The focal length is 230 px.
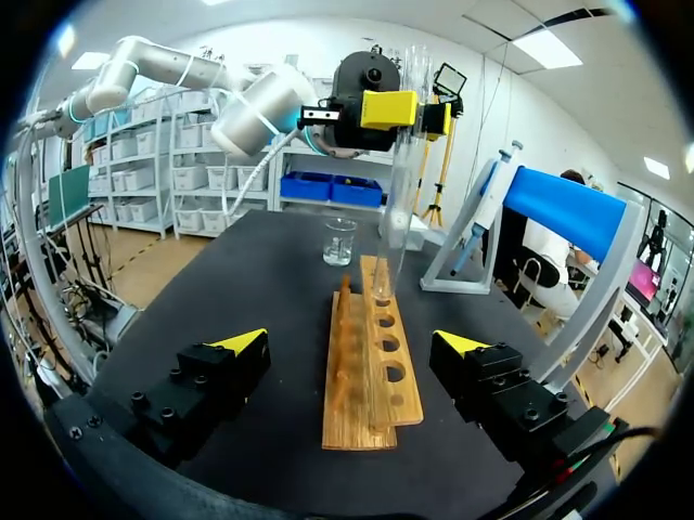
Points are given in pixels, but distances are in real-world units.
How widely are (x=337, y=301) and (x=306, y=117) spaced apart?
252 millimetres

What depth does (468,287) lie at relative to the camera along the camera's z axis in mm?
428

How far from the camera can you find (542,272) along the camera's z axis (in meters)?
0.843

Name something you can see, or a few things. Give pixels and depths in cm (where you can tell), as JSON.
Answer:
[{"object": "rack", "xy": [368, 358], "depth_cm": 17.2}, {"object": "tube", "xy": [399, 206], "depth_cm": 15.9}, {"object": "pipette", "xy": [484, 211], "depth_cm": 28.0}, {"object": "glass beaker", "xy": [338, 241]}]

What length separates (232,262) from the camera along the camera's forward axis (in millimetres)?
417

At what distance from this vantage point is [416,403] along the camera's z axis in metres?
0.129

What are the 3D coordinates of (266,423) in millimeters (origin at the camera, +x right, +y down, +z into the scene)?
(-83, 164, 165)

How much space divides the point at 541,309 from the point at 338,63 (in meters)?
2.752

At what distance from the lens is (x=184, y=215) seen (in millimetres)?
1843

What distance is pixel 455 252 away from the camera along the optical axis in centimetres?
61.6

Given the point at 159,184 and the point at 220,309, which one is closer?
the point at 220,309

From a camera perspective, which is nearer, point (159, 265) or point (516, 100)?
point (159, 265)

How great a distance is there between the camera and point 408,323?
1.094ft

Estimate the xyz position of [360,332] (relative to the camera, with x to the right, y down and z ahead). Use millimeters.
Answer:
(12, 101, 283)

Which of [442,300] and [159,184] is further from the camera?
[159,184]

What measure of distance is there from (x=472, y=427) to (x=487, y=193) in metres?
0.301

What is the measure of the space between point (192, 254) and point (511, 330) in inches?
90.56

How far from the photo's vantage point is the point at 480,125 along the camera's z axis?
202.6 centimetres
